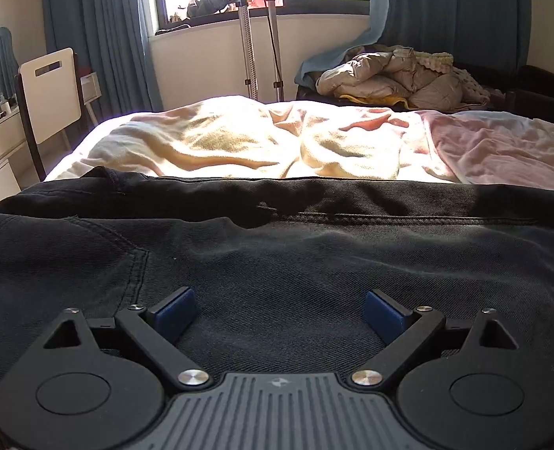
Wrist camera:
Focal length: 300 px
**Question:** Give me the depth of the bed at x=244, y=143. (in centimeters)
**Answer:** 36.0

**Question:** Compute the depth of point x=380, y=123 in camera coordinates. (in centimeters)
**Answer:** 42.6

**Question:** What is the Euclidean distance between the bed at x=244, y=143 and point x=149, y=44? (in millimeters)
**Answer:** 1505

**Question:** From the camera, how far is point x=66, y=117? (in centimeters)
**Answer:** 97.1

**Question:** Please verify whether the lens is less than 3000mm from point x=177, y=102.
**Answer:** yep

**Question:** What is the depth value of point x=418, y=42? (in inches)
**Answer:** 49.7

